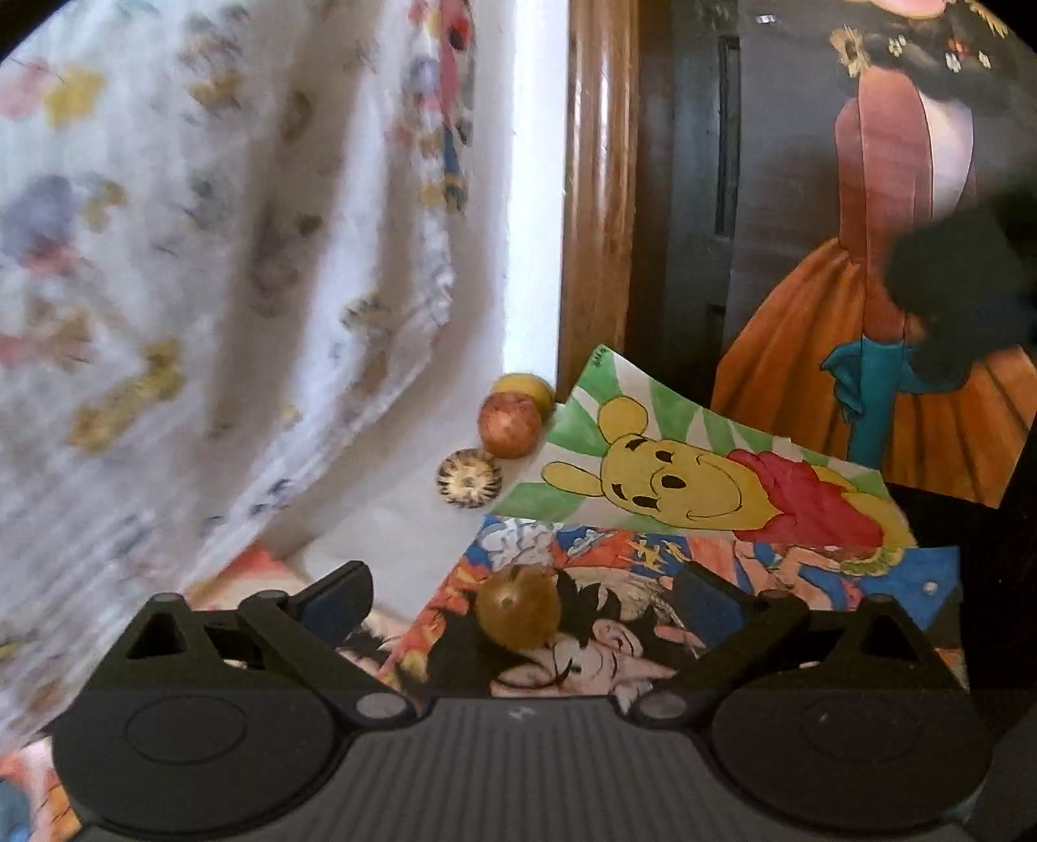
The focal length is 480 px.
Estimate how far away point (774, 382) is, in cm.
63.9
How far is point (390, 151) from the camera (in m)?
0.277
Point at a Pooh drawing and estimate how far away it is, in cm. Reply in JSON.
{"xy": [772, 498], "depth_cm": 41.0}
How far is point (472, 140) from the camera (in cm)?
39.7
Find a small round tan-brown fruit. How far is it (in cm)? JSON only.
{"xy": [516, 603], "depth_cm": 25.2}
